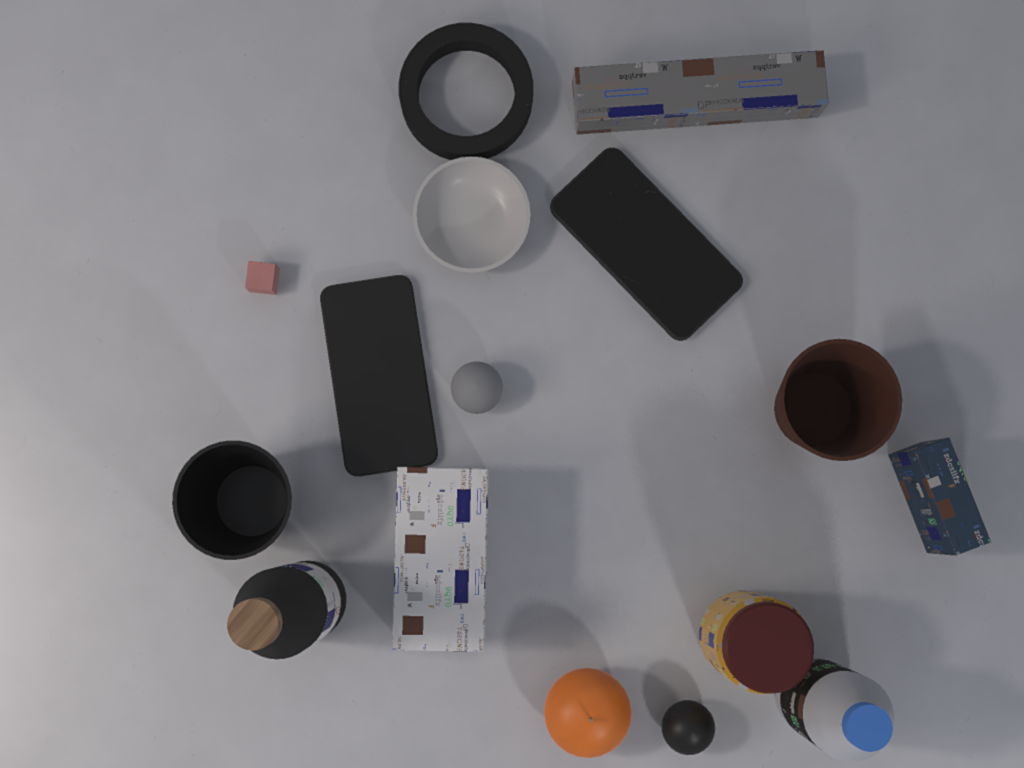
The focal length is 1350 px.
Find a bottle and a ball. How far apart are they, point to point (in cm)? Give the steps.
Bottle: pixel (839, 711), depth ≈ 89.7 cm
Ball: pixel (688, 727), depth ≈ 98.5 cm
Gap across the image ≈ 9.5 cm
Depth gap = 98.5 - 89.7 = 8.8 cm
Distance = sqrt(gap across the image^2 + depth gap^2) = sqrt(9.5^2 + 8.8^2) = 12.9 cm
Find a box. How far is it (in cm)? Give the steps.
Location: (699, 92)
Edge pixels: (573, 101), (826, 83)
Span in the image = sqrt((826 - 573)^2 + (101 - 83)^2) = 254 px
Actual span ≈ 19.5 cm
Depth = focal length * actual span / span in the image = 1350 * 19.5 / 254 = 103.6 cm
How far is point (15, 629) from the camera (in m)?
1.03
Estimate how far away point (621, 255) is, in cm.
105.0
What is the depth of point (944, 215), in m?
1.06
